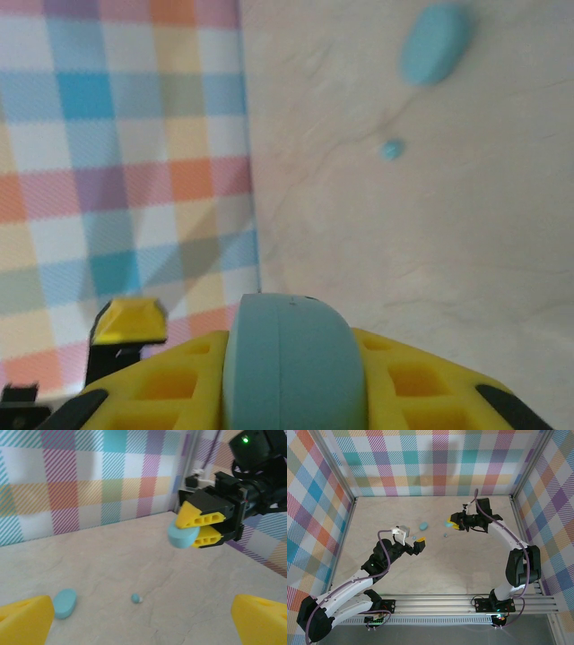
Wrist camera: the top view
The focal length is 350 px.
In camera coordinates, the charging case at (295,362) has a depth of 6.8 cm.
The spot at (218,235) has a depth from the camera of 79.9 cm.
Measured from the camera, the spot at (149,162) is 71.4 cm away.
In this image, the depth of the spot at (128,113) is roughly 68.4 cm.
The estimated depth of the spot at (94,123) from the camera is 66.4 cm.
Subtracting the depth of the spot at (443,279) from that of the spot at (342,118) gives 10.5 cm.
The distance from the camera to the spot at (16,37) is 59.8 cm.
